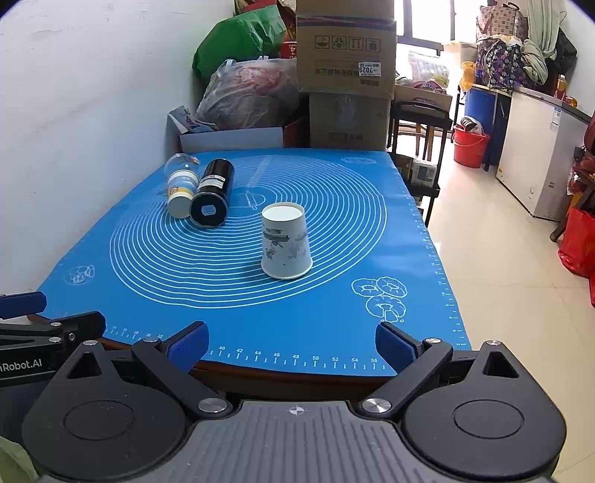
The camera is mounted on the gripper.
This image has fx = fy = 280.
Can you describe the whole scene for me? A blue mat printed with white circles covers a table in front of your gripper, and a paper cup, a black tumbler and a clear container with a white lid are on it. Cardboard boxes and plastic bags are piled up behind the mat. To the right, a pale tiled floor leads past a red bucket and a white cabinet-like appliance towards a bright window.
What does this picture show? Your gripper is facing a table covered by a blue mat, with a paper cup and two bottle-like containers on it, in a cluttered room.
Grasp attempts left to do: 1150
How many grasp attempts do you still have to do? 1150 grasp attempts
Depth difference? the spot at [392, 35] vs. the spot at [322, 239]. Approximately 8.1 cm.
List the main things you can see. Blue mat, paper cup, black tumbler, clear container, cardboard boxes, plastic bags, red bucket
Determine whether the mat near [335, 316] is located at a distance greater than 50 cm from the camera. No.
